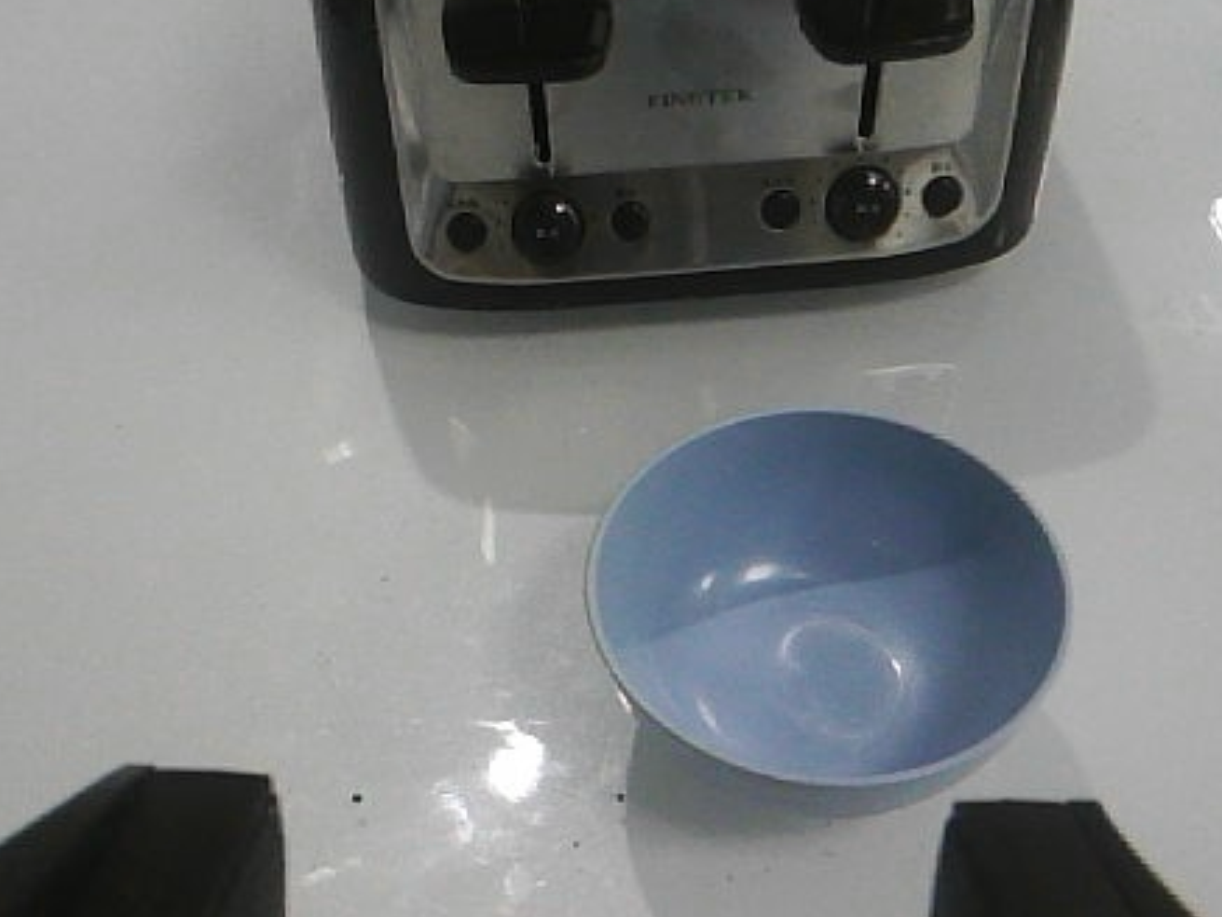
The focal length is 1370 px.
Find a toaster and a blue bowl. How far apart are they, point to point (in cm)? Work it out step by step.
Toaster: pixel (574, 130), depth: about 48.0 cm
Blue bowl: pixel (829, 599), depth: about 43.8 cm
Difference in the image plane: about 18.3 cm
Depth difference = 48.0 - 43.8 = 4.2 cm
Total distance = sqrt(difference in the image plane^2 + depth difference^2) = sqrt(18.3^2 + 4.2^2) = 18.8 cm
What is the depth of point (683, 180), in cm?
49.8
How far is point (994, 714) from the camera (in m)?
0.374
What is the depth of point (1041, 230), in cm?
57.0
